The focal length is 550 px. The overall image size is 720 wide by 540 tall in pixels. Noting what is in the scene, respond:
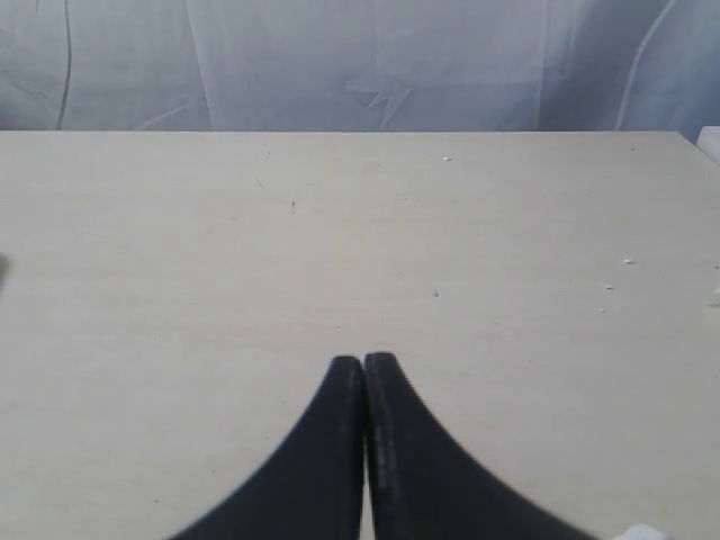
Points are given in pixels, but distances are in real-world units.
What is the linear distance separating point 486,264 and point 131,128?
645 mm

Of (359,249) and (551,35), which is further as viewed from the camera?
(551,35)

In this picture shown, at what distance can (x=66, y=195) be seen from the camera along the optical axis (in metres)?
0.544

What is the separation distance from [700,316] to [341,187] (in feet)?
1.065

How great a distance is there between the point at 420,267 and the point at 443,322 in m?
0.066

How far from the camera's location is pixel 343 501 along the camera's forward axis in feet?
0.221

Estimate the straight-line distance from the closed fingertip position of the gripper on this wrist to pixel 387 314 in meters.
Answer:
0.279

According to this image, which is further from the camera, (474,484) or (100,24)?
(100,24)

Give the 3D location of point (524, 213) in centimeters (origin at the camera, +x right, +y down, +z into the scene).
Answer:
(15.3, -3.1, 51.3)

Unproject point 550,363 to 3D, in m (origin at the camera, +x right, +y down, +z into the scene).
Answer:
(0.123, 0.076, 0.358)

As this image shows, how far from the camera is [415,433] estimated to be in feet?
0.275

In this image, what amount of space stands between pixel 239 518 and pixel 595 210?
20.22 inches

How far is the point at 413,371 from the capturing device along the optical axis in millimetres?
353

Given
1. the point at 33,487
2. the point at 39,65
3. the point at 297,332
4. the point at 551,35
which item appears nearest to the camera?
the point at 33,487

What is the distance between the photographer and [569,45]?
2.428ft

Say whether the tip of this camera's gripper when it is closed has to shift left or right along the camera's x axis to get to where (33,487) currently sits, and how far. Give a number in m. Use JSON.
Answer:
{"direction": "left", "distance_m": 0.170}

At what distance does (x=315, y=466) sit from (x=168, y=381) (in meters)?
0.299

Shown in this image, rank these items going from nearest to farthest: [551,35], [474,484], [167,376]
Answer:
[474,484] < [167,376] < [551,35]

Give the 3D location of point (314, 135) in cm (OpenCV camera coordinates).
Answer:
(-5.3, -13.3, 66.5)

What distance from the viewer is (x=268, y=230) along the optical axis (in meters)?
0.491

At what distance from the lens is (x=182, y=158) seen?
614 millimetres

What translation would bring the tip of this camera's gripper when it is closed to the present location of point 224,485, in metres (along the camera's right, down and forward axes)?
(-0.071, 0.090, 0.169)

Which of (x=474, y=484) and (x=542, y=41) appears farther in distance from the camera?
(x=542, y=41)

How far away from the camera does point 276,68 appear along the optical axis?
0.781 meters

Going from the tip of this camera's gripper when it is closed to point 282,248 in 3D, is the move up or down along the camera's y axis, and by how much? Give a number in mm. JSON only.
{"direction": "up", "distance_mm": 32}

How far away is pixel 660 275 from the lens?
43.4 centimetres

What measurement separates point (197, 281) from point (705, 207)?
461 millimetres
